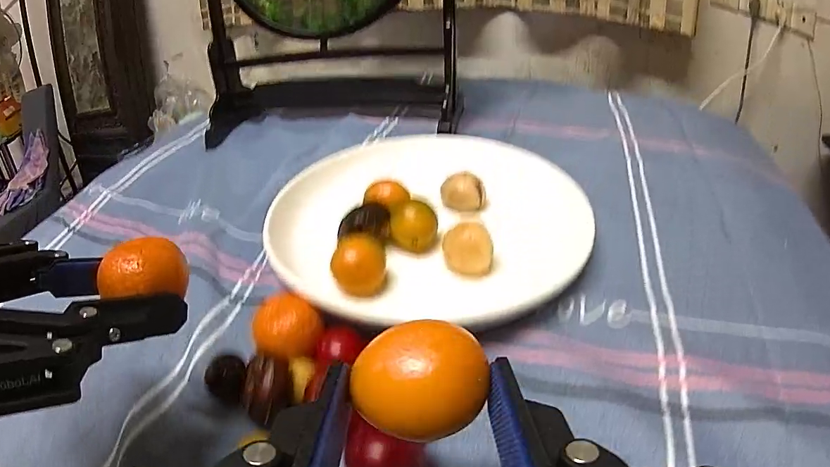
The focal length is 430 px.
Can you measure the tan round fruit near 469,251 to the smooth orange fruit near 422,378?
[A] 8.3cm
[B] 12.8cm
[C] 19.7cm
C
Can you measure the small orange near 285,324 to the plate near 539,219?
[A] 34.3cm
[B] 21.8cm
B
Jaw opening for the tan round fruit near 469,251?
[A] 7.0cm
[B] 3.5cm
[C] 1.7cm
B
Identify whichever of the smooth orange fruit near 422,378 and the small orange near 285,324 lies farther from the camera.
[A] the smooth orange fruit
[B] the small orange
B
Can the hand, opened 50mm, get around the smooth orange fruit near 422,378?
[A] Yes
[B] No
A
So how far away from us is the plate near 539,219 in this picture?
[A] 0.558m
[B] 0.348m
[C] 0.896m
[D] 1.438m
B
